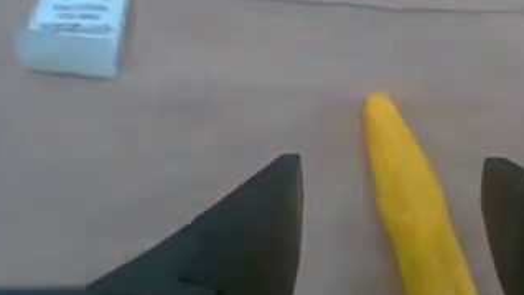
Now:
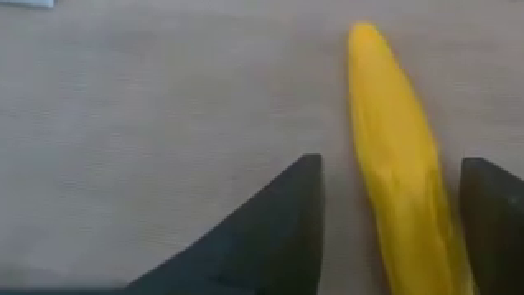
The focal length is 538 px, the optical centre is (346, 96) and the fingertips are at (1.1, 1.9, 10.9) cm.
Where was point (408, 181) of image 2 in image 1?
[422, 226]
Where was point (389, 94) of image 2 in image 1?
[404, 154]
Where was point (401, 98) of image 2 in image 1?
[413, 157]
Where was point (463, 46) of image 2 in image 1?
[462, 112]
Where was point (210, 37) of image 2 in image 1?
[248, 104]
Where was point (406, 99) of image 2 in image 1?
[417, 158]
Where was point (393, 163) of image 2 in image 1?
[408, 211]
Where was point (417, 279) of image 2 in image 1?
out of view
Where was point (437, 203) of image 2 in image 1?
[449, 243]
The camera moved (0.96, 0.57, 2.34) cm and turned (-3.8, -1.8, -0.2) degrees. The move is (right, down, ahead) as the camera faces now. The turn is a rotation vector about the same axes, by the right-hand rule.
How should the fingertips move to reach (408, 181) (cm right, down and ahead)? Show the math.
In image 1: (422, 226)
Lens distortion: small
Without the rotation = (422, 226) rotated by (3.8, 1.8, 0.2) degrees = (438, 190)
Parallax in x = 438 − 408 = 30 px
Pixels from centre = 438 − 346 = 92 px
Depth = (focal length × move right − pixels from centre × move ahead) / parallax = (538 × 0.96 − 92 × 2.34) / 30 = (516.48 − 215.28) / 30 = 301.2 / 30 = 10.0 cm
Right of the camera = (x − centre x) × depth / focal length = (408 − 346) × 10.0 / 538 = 1.2 cm
Down from the camera = (y − centre y) × depth / focal length = (181 − 96) × 10.0 / 538 = 1.6 cm
From the fingertips = (right, down, depth) − fingertips = (1.2, 1.6, 10.0) − (1.1, 1.9, 10.9) = (0.1, -0.3, -0.9) cm
Is that point where the fingertips would close? yes
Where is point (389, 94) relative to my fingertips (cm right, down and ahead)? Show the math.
In image 1: (404, 154)
Lens distortion: small
Without the rotation = (404, 154) rotated by (3.8, 1.8, 0.2) degrees = (421, 118)
Parallax in x = 421 − 389 = 32 px
Pixels from centre = 421 − 346 = 75 px
Depth = (focal length × move right − pixels from centre × move ahead) / parallax = (538 × 0.96 − 75 × 2.34) / 32 = (516.48 − 175.5) / 32 = 340.98 / 32 = 10.7 cm
Right of the camera = (x − centre x) × depth / focal length = (389 − 346) × 10.7 / 538 = 0.9 cm
Down from the camera = (y − centre y) × depth / focal length = (94 − 96) × 10.7 / 538 = 0.0 cm
From the fingertips = (right, down, depth) − fingertips = (0.9, 0.0, 10.7) − (1.1, 1.9, 10.9) = (-0.2, -1.9, -0.2) cm
Is that point where the fingertips would close? no
